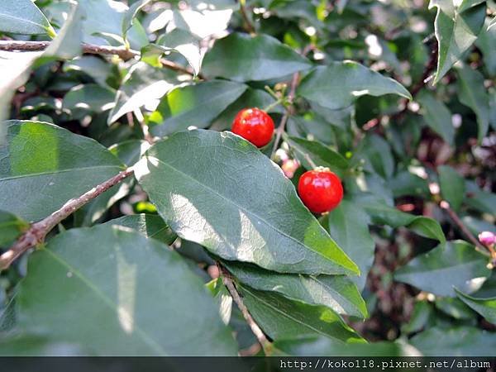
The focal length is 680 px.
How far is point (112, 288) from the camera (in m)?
0.123
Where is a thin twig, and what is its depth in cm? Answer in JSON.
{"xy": [245, 310], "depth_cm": 14.5}
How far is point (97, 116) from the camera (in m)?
0.218
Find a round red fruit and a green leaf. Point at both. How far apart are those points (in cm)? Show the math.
Round red fruit: pixel (320, 190), depth ≈ 16.8 cm
Green leaf: pixel (118, 298), depth ≈ 12.2 cm
Offset in the image plane ≈ 4.5 cm
Depth offset = 16.8 - 12.2 = 4.6 cm
Distance = sqrt(offset in the image plane^2 + depth offset^2) = sqrt(4.5^2 + 4.6^2) = 6.4 cm
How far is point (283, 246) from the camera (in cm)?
14.6
